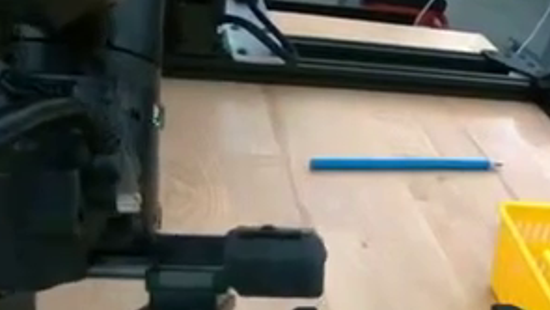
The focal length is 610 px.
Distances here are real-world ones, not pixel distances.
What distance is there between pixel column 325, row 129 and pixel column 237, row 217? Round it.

15 cm

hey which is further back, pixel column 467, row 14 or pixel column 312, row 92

pixel column 467, row 14

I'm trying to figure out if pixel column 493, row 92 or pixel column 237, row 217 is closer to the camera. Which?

pixel column 237, row 217

